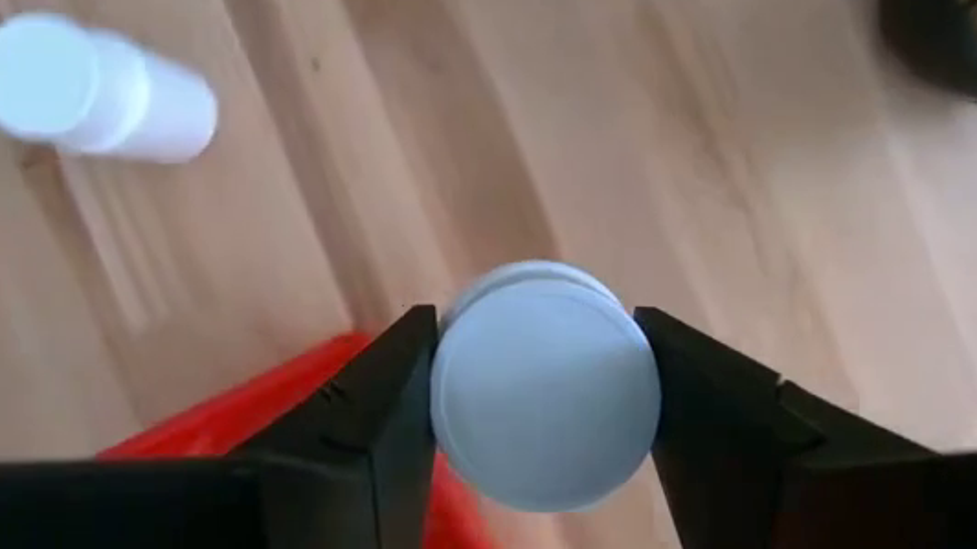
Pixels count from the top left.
From the camera's view, to reach the white cap near (544, 366), which way must the white bottle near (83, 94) travel horizontally? Answer: right
Is the white cap near (544, 366) narrow enough for the fingers, given they open to 6.6 cm? Answer yes or no. Answer: Yes.
Destination is the white bottle. Moving the white cap near (544, 366) there: closer to the camera or farther from the camera? Answer: farther
For moving the white bottle to the white cap near (544, 366), state the direction in the image: up or down. Answer: down
